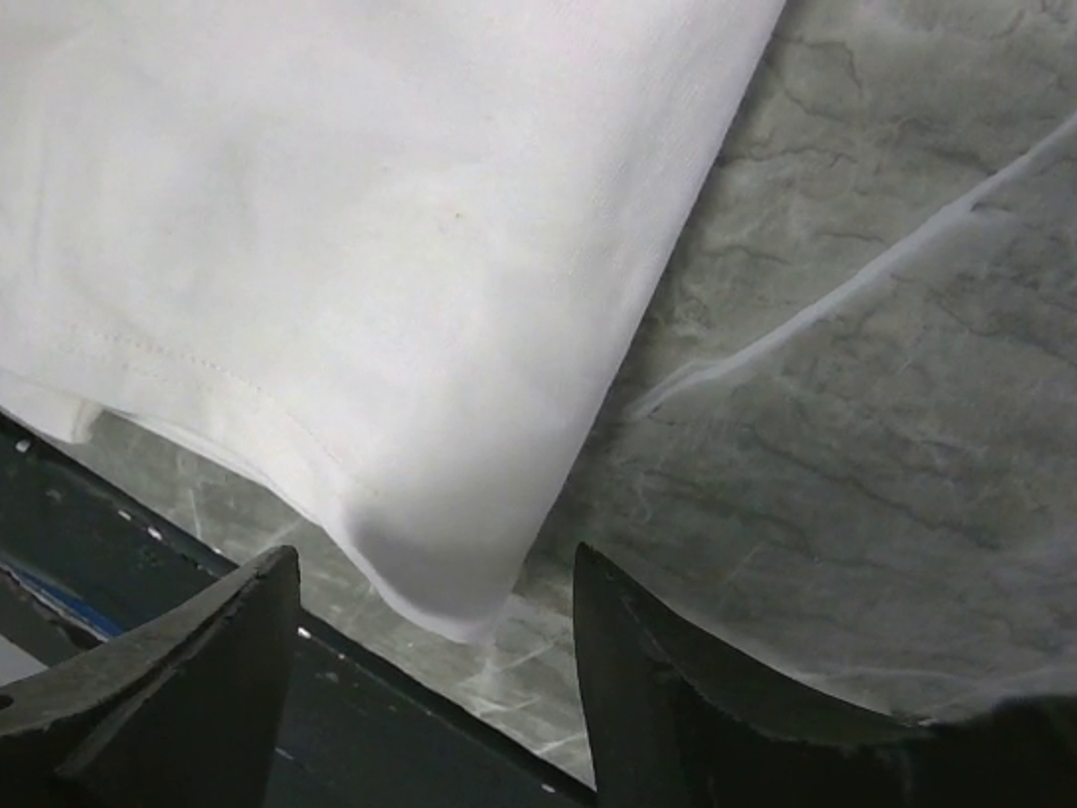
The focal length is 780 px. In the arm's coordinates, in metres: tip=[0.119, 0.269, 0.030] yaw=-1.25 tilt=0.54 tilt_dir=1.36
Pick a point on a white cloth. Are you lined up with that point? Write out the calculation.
White cloth: pixel (346, 242)
Spot straight below the gripper: (432, 566)
Error right in the image: about -0.025 m
Error up in the image: about 0.055 m
Image right, in the arm's axes = (cos(yaw), sin(yaw)) = (cos(-1.25), sin(-1.25)) = (0.315, -0.949)
Image up, in the arm's axes = (-sin(yaw), cos(yaw)) = (0.949, 0.315)
Move = error right * image right + error up * image up = -0.025 * (0.315, -0.949) + 0.055 * (0.949, 0.315) = (0.044, 0.041) m
Goal = tip + move = (0.119, 0.269) + (0.044, 0.041) = (0.163, 0.310) m
Length of the move = sqrt(0.044^2 + 0.041^2) = 0.060 m
Lined up (within 0.02 m)? 0.060 >= 0.02, so no
